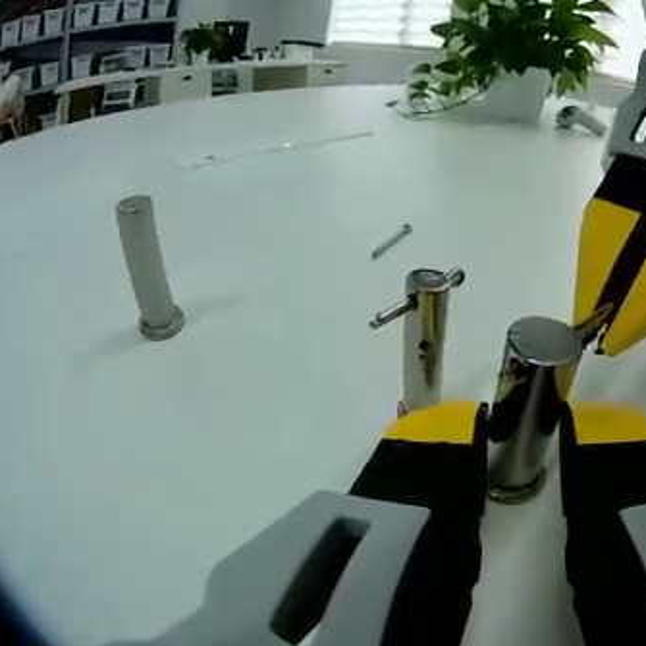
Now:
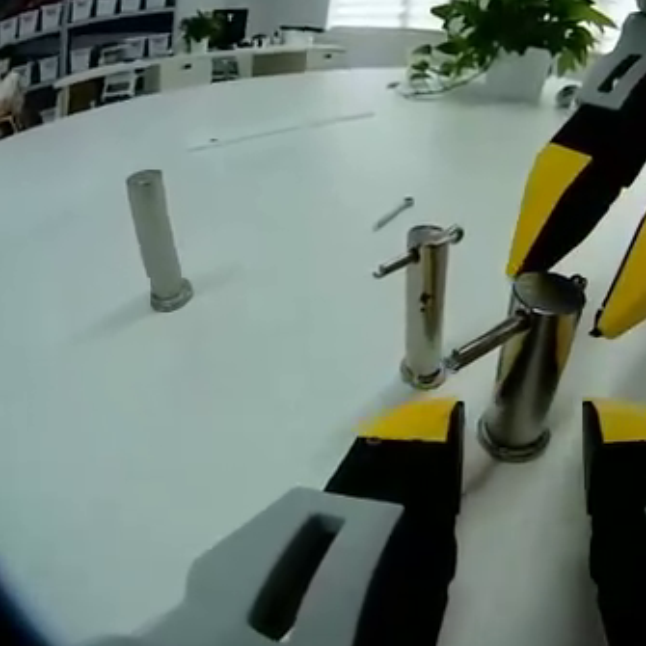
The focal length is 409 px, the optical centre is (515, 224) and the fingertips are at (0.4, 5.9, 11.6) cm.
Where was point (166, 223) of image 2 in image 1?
[156, 252]
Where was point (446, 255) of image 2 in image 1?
[446, 300]
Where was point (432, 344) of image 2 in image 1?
[431, 389]
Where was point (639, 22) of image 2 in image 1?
out of view
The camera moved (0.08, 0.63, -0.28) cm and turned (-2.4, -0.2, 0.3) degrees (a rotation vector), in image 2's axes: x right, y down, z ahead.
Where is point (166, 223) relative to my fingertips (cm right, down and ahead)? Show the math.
Same point in image 1: (156, 252)
Lens distortion: too large to triangulate
Depth ≈ 13.7 cm
Right of the camera ≈ -16.1 cm
Down from the camera ≈ 0.0 cm
From the fingertips = (right, down, depth) - fingertips = (-16.1, 0.0, 13.7) - (0.4, 5.9, 11.6) = (-16.5, -5.9, 2.1) cm
Between the fingers? no
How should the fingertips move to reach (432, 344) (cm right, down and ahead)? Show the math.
Same point in image 1: (431, 389)
Lens distortion: too large to triangulate
Depth ≈ 14.0 cm
Right of the camera ≈ -2.9 cm
Down from the camera ≈ 4.3 cm
From the fingertips = (right, down, depth) - fingertips = (-2.9, 4.3, 14.0) - (0.4, 5.9, 11.6) = (-3.3, -1.6, 2.4) cm
Between the fingers? no
